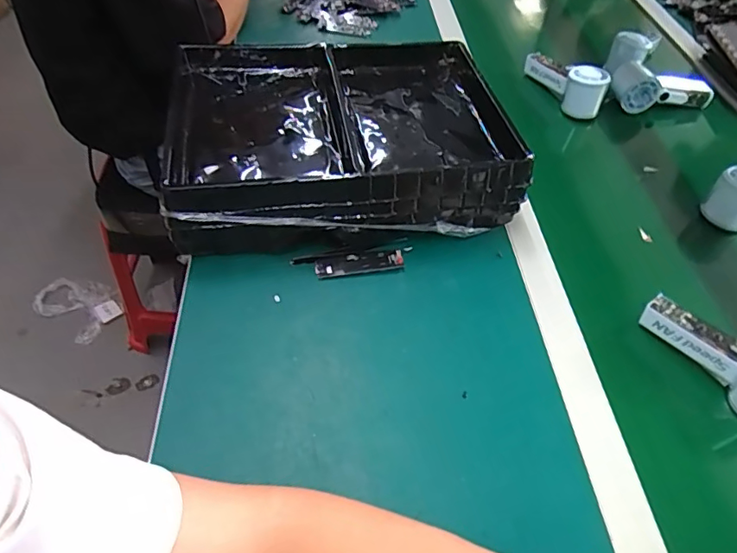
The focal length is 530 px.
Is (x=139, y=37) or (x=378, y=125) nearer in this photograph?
(x=378, y=125)

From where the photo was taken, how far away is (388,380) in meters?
0.475

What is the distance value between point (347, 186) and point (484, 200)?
0.150 metres

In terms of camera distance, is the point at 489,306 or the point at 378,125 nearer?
the point at 489,306

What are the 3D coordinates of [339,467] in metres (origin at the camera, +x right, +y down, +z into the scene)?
(-0.023, 0.154, 0.423)

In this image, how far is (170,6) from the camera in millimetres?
844

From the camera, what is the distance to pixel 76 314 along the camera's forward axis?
1.385 metres

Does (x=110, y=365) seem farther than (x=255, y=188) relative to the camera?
Yes

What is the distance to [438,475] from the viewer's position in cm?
42.4

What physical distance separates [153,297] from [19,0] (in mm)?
711

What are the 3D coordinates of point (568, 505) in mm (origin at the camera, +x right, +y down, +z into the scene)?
(160, 184, 415)

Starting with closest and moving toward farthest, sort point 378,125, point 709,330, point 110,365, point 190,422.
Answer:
point 190,422
point 709,330
point 378,125
point 110,365

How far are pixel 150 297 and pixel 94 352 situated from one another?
19.0 cm

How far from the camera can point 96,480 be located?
10.82 inches

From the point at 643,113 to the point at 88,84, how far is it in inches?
33.53

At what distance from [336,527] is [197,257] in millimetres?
328

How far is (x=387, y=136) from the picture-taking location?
61.2 centimetres

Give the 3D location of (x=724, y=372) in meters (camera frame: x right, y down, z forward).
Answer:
(0.330, 0.090, 0.477)

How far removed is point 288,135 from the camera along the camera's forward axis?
59.7 cm

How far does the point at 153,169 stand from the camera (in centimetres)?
96.0

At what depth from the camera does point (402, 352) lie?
0.491 m

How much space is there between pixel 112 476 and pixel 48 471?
0.033 m

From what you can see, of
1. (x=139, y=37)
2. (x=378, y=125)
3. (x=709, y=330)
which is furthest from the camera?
(x=139, y=37)
